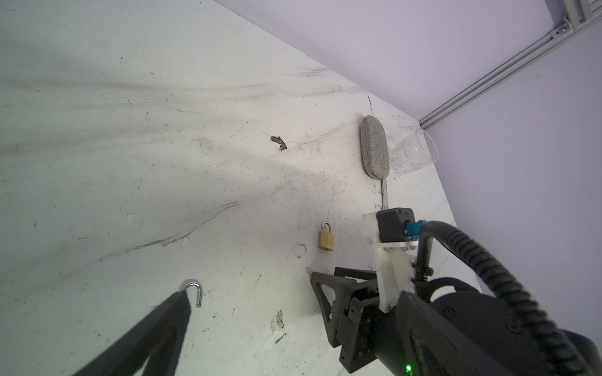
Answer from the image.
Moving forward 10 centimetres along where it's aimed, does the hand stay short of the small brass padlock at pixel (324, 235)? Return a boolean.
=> True
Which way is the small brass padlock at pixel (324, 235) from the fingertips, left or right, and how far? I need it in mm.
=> 49 millimetres right.
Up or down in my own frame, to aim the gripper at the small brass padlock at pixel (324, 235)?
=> Down.
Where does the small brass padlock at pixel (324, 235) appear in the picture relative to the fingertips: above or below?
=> Above.
